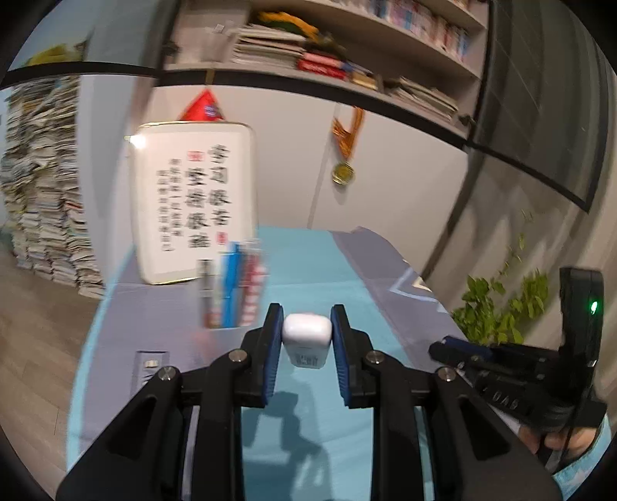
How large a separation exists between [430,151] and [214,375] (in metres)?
0.812

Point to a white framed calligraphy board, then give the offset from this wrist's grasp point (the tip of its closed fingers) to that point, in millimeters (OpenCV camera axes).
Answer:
(193, 200), offset (-171, -109, 182)

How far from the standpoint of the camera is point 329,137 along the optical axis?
0.591m

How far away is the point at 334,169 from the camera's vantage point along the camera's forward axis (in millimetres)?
647

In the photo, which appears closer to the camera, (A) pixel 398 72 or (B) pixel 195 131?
(B) pixel 195 131

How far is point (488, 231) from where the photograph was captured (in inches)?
27.79

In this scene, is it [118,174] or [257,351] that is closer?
[257,351]

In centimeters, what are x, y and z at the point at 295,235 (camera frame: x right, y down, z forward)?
(-3.2, -3.5, 51.3)

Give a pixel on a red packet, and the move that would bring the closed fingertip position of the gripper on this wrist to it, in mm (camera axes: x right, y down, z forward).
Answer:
(203, 108), offset (-245, -364, 299)

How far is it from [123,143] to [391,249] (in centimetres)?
75.4

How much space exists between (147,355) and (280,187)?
1.805 feet

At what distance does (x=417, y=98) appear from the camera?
25.83 inches

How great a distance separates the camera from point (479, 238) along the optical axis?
75.1 centimetres

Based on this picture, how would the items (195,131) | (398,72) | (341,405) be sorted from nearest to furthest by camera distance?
(341,405) < (195,131) < (398,72)

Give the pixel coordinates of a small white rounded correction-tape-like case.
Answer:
(307, 339)

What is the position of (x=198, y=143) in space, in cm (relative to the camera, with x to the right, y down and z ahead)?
(-16.7, -16.3, 29.9)

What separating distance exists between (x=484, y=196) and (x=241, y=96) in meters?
0.890

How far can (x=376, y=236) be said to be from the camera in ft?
1.982

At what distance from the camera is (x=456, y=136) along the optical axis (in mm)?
652

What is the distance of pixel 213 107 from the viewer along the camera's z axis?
44.1 cm
